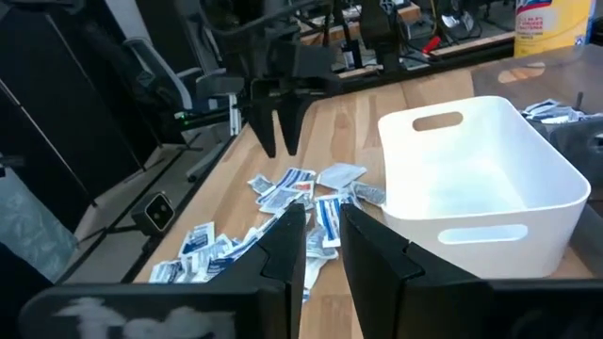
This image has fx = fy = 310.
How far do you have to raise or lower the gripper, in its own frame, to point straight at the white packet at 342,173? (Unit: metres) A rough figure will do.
0.11 meters down.

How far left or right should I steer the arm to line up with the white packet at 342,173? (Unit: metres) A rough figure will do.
0.05 meters right.

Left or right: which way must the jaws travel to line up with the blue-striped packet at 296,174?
Left.

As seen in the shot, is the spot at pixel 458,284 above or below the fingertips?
Below.

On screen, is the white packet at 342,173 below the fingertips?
No.

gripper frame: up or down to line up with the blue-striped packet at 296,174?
Down.

